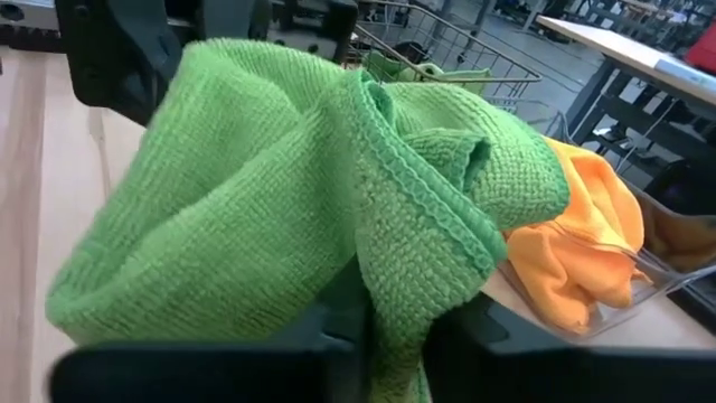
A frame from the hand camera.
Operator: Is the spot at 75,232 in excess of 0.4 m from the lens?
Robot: no
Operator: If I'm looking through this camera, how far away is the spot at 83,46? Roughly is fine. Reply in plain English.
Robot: From the viewpoint of this photo, the spot at 83,46 is 0.13 m away.
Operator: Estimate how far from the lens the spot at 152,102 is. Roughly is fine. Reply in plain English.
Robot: The camera is separated from the spot at 152,102 by 0.14 m.
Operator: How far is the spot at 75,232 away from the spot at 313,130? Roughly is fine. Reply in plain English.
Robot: Going straight from the spot at 75,232 to the spot at 313,130 covers 0.27 m.
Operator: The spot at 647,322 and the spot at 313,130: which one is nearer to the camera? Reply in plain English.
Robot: Between the spot at 647,322 and the spot at 313,130, the lens is nearest to the spot at 313,130.
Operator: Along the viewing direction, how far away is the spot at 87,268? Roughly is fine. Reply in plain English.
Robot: The distance from the camera to the spot at 87,268 is 0.10 m.
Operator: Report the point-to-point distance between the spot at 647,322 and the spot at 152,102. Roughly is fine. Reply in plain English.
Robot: The segment joining the spot at 647,322 and the spot at 152,102 has a length of 0.45 m.
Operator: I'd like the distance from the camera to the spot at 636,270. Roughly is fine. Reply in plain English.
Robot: The spot at 636,270 lies at roughly 0.31 m from the camera.
